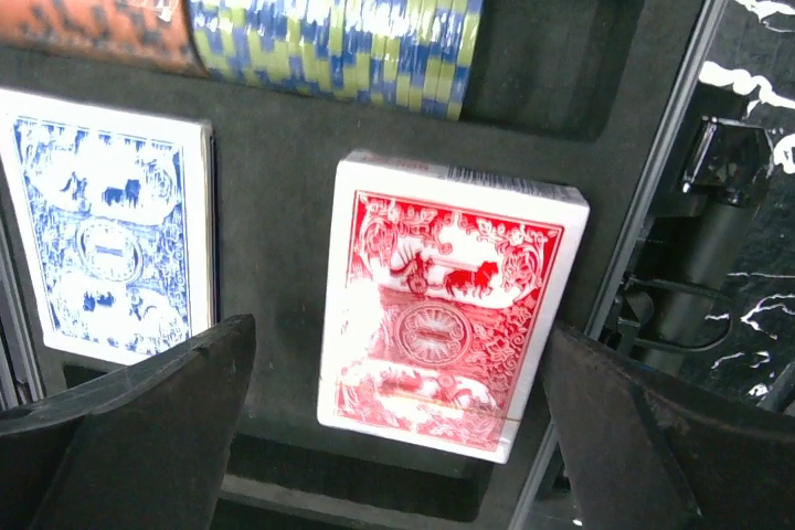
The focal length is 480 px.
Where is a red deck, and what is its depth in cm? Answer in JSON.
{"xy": [452, 299], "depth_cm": 13.6}
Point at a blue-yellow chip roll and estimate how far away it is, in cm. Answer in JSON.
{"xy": [341, 50], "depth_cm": 11.0}
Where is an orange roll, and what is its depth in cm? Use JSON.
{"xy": [75, 27], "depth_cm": 11.8}
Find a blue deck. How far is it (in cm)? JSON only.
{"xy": [109, 248], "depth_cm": 15.2}
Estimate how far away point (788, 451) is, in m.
0.05
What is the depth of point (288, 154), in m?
0.14
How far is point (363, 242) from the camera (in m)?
0.13
